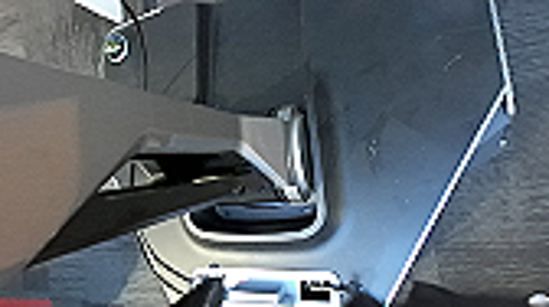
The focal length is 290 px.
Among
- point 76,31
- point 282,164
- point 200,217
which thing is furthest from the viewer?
point 76,31

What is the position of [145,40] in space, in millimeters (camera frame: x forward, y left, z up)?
(532, 227, 216)

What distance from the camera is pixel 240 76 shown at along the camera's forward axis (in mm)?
483

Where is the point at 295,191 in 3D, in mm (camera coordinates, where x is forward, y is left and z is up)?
(349, -36, -43)

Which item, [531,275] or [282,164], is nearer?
[282,164]

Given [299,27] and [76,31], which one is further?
[76,31]

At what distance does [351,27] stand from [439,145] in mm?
199

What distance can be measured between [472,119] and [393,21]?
0.16 m

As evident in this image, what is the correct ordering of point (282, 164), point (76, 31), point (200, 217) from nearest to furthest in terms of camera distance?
point (282, 164)
point (200, 217)
point (76, 31)

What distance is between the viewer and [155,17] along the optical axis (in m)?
0.53

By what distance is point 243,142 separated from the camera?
24.8 centimetres

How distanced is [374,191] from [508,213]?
0.39 meters

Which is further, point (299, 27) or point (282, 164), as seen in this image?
point (299, 27)

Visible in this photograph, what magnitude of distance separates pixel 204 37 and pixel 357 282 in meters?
0.46

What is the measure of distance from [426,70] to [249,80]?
0.26m

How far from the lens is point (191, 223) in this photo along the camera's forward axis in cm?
42.7

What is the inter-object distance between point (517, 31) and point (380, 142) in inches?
17.91

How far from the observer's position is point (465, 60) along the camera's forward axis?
34.7cm

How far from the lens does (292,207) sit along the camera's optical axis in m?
0.41

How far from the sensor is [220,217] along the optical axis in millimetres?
448

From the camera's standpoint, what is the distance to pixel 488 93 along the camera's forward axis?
0.34 meters

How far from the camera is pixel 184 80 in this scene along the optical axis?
488 mm

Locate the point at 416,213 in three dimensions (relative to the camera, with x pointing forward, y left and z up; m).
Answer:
(0.350, -0.185, -0.071)
